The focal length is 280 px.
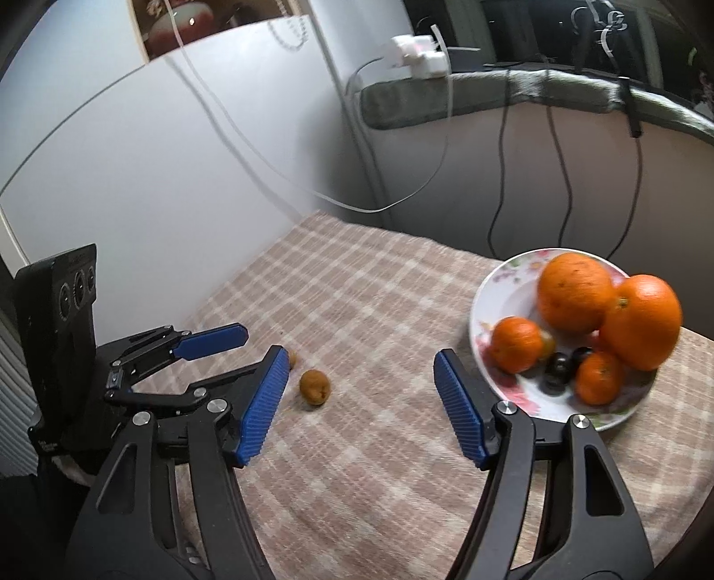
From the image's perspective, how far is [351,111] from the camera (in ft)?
1.495

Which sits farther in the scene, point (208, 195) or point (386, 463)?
point (208, 195)

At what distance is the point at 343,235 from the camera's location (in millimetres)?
411

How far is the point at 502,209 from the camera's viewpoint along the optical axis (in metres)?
0.374

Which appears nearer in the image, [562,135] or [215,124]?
[562,135]

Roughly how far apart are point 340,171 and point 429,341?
0.401m

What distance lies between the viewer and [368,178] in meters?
0.562

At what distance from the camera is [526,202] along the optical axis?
0.332m

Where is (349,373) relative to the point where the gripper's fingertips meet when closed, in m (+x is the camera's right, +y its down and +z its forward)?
(-0.009, 0.045, 0.106)

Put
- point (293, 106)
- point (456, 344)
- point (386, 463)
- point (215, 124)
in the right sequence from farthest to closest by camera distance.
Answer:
point (293, 106)
point (215, 124)
point (456, 344)
point (386, 463)

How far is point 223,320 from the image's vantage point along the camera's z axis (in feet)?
1.125

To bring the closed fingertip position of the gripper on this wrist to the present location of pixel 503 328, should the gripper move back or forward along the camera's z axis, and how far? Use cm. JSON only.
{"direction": "forward", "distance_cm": 3.1}

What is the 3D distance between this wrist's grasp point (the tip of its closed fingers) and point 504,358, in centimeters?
9.7

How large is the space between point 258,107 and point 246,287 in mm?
292

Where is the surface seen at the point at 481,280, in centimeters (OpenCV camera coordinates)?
(12.7, -0.2, 26.6)

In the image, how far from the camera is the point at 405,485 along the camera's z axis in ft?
0.488

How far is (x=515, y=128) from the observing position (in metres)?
0.274

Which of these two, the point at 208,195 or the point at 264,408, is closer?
the point at 264,408

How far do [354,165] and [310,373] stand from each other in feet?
1.464

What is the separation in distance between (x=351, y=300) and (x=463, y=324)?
0.125 metres

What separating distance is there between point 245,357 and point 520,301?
0.944ft

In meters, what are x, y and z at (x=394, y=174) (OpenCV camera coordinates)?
(0.069, -0.209, 0.504)

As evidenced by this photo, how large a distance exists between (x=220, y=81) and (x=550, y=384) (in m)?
0.537

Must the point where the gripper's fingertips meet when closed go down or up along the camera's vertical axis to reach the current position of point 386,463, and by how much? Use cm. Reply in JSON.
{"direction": "down", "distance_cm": 9.4}

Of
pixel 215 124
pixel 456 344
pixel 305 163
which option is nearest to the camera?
pixel 456 344

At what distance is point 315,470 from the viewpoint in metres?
0.172

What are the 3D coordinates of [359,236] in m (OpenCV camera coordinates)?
(0.000, -0.066, 0.396)
